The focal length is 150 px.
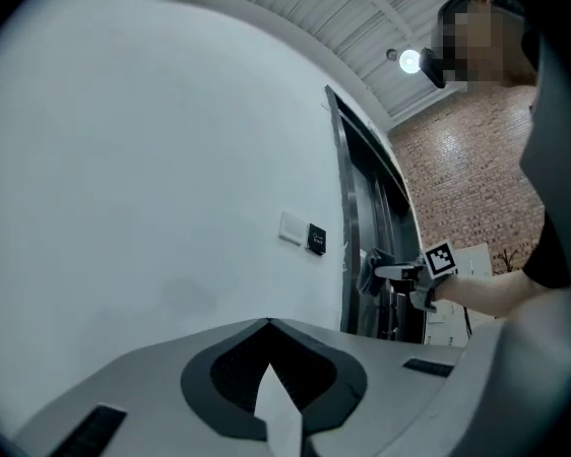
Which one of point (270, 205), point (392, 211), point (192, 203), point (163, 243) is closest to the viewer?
point (163, 243)

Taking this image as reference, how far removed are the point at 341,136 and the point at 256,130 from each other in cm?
64.9

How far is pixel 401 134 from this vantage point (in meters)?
3.011

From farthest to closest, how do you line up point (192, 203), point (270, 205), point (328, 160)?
point (328, 160) → point (270, 205) → point (192, 203)

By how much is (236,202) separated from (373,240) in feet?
4.017

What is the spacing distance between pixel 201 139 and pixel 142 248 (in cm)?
31.3

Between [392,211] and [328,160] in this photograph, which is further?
[392,211]

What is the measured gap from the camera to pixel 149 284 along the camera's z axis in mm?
207

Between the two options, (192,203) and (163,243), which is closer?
(163,243)

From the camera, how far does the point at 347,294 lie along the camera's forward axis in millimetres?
478

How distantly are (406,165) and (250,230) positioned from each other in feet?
12.585

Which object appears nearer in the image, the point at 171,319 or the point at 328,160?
the point at 171,319

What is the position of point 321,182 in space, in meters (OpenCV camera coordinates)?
(0.149, -0.190, 0.618)

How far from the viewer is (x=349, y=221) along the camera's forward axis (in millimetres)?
593

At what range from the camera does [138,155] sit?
0.244 meters

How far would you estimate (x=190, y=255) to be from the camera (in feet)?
0.878

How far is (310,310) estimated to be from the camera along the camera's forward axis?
403 millimetres

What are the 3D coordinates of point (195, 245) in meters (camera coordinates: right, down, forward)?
(-0.181, 0.033, 0.279)

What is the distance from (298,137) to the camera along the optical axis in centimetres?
62.5

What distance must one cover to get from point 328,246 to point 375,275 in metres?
0.193

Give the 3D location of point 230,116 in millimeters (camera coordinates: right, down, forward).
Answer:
(-179, -381, 435)

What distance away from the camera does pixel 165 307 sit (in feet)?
0.693

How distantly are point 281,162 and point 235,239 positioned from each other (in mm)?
320
